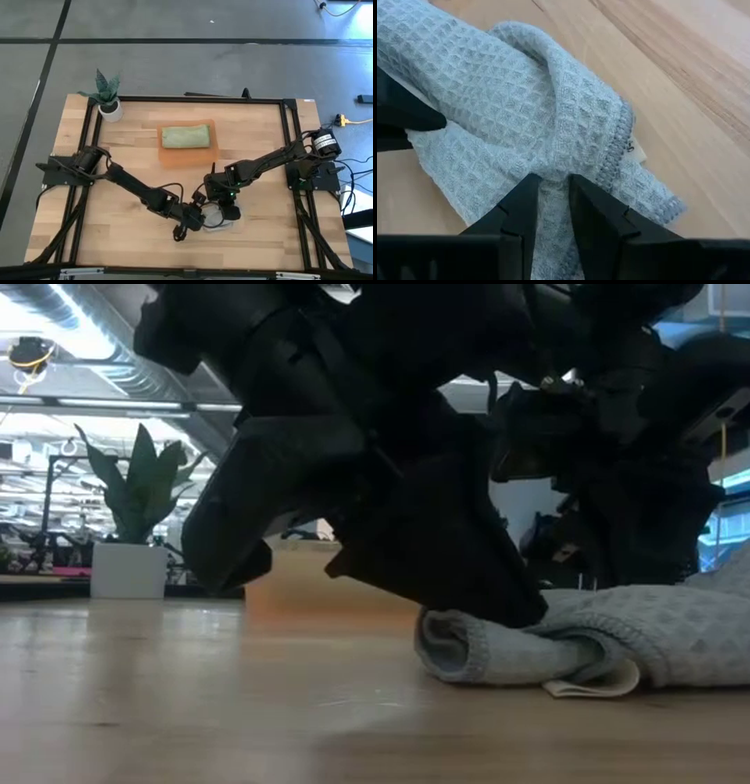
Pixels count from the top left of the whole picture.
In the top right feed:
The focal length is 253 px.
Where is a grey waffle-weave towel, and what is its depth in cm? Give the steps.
Pixel: (514, 109)
Edge pixels: (423, 168), (583, 64)
Span in pixels = √((583 - 423)² + (168 - 64)²) = 191 px
Physical span ≈ 9.4 cm
Distance = focal length · physical span / span in pixels = 253 · 9.4 / 191 = 12.5 cm
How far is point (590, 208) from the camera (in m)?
0.08
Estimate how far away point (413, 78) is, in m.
0.14
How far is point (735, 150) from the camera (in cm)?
10.9
